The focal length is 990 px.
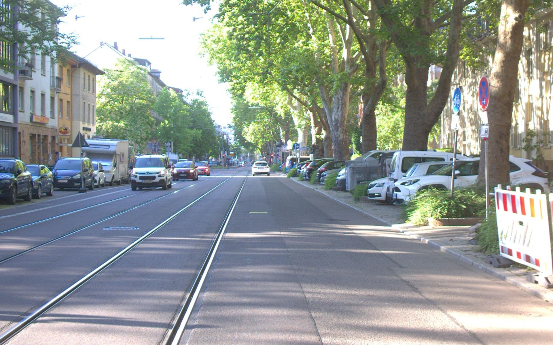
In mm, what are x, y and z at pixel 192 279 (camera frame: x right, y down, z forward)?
(-1031, 1382, 12387)

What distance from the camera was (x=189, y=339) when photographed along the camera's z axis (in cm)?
841

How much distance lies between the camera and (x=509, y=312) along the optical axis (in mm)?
10245

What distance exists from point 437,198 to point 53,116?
5563 cm

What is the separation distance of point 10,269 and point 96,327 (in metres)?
5.08

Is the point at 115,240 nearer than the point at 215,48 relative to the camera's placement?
Yes

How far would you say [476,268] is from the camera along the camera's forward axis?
48.1 feet

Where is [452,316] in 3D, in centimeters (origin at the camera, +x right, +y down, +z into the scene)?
(178, 146, 984)

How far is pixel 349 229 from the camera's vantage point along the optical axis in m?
22.0

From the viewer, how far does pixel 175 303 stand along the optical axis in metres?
10.5

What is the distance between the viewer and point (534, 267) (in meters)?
12.8

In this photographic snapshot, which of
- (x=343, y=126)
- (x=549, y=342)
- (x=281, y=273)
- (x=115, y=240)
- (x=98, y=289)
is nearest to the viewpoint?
(x=549, y=342)

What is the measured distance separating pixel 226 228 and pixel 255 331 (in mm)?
13013

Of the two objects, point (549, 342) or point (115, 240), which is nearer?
point (549, 342)

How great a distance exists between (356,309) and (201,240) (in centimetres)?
871

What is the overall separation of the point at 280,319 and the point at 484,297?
10.2ft

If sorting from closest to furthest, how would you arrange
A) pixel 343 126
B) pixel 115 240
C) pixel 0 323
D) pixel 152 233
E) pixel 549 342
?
1. pixel 549 342
2. pixel 0 323
3. pixel 115 240
4. pixel 152 233
5. pixel 343 126

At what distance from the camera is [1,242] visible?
58.7 ft

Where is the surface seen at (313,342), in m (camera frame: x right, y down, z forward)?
(0.32, 1.43, 8.17)

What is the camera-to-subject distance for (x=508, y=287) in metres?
12.3

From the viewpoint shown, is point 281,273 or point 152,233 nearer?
point 281,273

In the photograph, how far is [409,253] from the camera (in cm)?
1660

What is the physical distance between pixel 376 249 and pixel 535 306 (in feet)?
21.2
